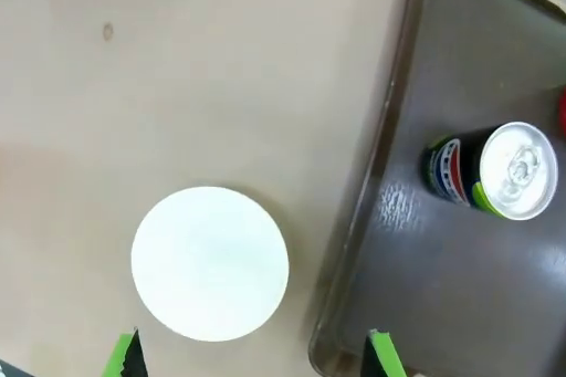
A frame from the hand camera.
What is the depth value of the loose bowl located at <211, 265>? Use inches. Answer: 10.8 in.
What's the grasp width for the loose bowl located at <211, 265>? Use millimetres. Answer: 112 mm.
